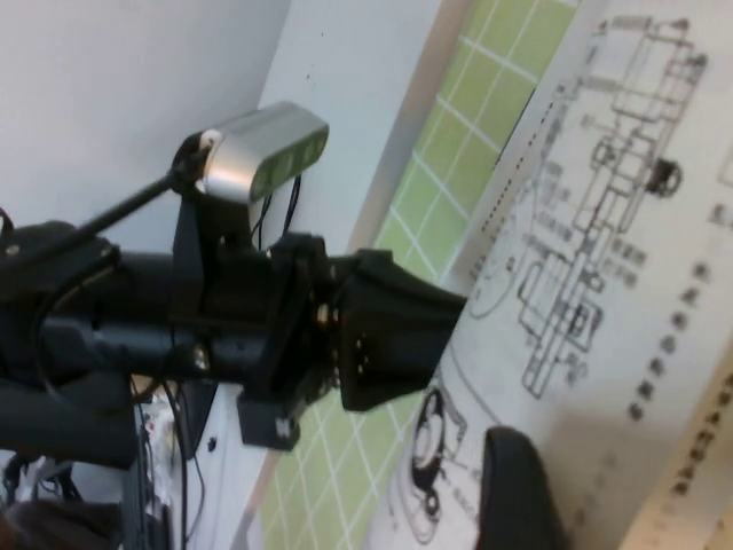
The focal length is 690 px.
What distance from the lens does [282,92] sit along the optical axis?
1.009m

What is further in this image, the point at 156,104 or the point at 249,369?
the point at 156,104

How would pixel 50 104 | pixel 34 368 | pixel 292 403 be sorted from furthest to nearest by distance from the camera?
pixel 50 104 > pixel 34 368 > pixel 292 403

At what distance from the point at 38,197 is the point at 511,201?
60.59 inches

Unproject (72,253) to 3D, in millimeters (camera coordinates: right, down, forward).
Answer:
(-136, -17, 328)

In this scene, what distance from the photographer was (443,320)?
0.906ft

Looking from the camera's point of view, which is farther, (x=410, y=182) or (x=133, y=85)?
(x=133, y=85)

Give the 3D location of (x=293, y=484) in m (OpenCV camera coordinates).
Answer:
(-0.056, 0.154, 0.554)

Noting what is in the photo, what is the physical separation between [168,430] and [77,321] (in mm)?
779

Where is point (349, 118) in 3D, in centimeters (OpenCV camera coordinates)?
(-1.4, -16.8, 68.0)

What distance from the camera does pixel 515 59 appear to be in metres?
0.401

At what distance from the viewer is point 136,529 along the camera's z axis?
1.083 metres

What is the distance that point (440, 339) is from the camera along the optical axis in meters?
0.278

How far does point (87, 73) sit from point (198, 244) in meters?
1.365

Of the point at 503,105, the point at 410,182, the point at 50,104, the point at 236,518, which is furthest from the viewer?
the point at 50,104

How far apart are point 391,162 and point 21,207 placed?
53.21 inches

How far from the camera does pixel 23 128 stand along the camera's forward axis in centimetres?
152.6

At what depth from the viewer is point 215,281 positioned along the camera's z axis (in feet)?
0.975

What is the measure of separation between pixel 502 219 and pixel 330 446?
23.8 centimetres

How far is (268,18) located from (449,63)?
109.7cm

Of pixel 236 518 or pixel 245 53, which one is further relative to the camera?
pixel 245 53

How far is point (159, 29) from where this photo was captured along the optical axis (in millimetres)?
1447

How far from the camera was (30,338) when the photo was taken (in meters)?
0.325
